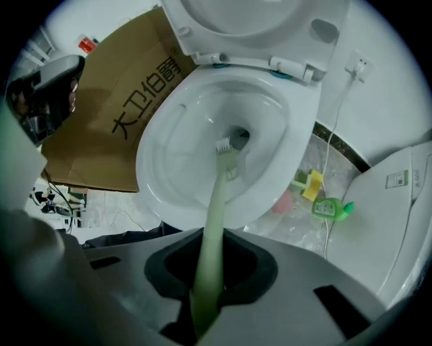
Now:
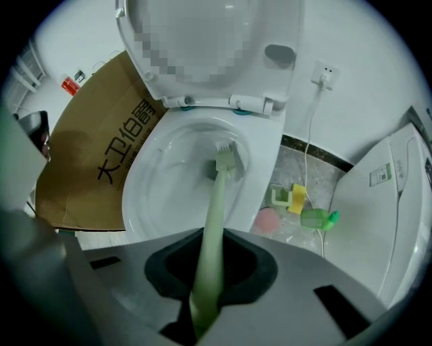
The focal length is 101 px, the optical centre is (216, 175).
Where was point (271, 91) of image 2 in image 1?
[313, 60]
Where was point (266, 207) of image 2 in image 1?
hidden
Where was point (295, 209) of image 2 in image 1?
[309, 195]
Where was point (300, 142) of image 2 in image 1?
[324, 130]
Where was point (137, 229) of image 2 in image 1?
[151, 182]
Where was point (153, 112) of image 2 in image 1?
[178, 71]
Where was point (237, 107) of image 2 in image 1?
[277, 68]
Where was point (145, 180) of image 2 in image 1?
[165, 136]
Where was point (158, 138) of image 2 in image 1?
[184, 93]
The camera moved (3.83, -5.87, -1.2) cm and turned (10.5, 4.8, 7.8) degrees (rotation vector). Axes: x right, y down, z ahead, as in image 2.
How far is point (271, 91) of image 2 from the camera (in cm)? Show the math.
Match in image 1: (313, 60)
Lens distortion: too large to triangulate
Estimated depth ≈ 12.8 cm
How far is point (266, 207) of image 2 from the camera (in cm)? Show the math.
Match in image 1: hidden, so can't triangulate
Estimated depth ≈ 45.4 cm
